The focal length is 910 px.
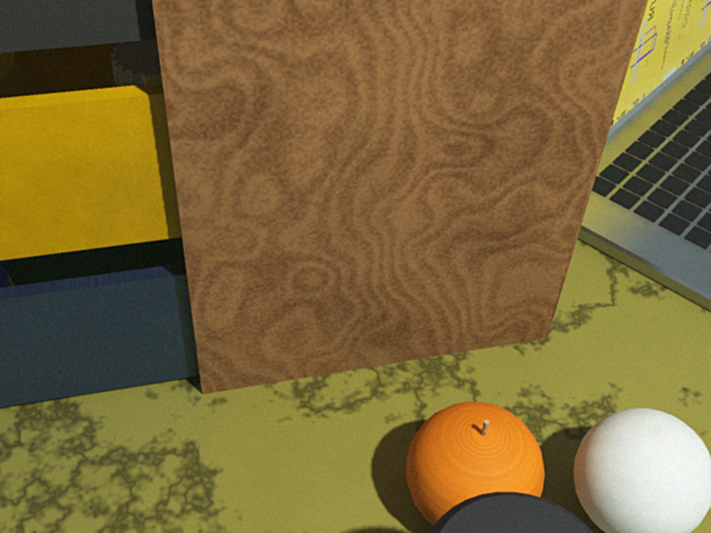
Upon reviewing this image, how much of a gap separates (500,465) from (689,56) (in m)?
0.469

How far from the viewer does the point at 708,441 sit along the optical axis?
506mm

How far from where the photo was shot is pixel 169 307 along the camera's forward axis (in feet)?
1.549

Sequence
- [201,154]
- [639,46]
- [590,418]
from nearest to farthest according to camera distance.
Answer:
1. [201,154]
2. [590,418]
3. [639,46]

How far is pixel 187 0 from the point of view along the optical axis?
34.3cm

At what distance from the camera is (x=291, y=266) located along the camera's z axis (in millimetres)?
458

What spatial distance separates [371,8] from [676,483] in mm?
253

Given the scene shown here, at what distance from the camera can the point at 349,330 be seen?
0.504 meters

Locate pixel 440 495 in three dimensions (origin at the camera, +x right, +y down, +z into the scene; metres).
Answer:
(0.040, 0.107, 0.423)

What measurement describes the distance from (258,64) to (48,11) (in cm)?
8.2

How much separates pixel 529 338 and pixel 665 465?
145mm

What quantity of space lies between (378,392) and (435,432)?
8.9 centimetres

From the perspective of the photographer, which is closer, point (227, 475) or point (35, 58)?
point (227, 475)

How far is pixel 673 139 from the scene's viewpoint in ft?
2.241

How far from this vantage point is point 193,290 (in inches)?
17.86

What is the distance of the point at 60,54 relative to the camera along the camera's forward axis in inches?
21.31

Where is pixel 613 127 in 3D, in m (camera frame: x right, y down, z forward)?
(0.194, -0.105, 0.683)

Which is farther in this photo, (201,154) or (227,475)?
(227,475)

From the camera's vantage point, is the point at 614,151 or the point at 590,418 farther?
the point at 614,151

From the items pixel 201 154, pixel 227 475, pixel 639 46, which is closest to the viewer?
pixel 201 154

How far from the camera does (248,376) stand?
51.2 centimetres

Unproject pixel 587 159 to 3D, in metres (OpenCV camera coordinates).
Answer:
(0.116, -0.054, 0.454)

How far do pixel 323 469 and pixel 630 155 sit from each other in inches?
13.48
